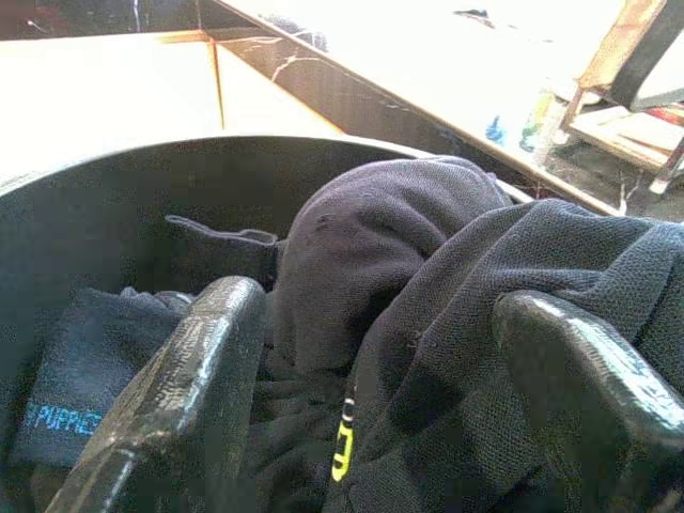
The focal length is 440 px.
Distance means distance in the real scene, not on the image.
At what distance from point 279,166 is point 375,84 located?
386mm

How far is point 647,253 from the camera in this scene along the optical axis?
0.094m

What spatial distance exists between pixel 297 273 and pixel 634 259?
0.134 m

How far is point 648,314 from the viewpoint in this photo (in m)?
0.086

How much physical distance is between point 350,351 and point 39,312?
157 millimetres

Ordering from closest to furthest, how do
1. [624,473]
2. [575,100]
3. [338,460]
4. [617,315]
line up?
[624,473], [617,315], [338,460], [575,100]

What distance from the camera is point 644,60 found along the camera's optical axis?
1.021 ft

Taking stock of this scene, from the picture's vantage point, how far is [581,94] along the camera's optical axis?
1.391ft

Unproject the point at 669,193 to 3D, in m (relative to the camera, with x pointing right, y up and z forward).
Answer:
(0.292, 0.056, 0.393)

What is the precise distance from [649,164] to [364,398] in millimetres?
392

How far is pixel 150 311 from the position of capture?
0.793ft

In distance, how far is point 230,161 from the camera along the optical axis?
0.847 ft

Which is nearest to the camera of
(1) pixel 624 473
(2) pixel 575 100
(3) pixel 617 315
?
(1) pixel 624 473

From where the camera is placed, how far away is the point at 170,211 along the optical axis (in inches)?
10.46

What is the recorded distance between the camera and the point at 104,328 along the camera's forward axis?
0.758 feet

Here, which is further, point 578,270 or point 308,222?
point 308,222

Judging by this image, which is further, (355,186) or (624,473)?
(355,186)

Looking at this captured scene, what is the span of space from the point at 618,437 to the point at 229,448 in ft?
0.196

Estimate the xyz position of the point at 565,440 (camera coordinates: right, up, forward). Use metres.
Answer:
(0.038, -0.032, 0.076)

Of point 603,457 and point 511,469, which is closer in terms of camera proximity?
point 603,457

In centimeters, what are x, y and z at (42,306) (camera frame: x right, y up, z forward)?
(-15.2, -2.5, 21.6)

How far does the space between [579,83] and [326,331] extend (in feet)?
1.177

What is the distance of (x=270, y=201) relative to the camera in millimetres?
284
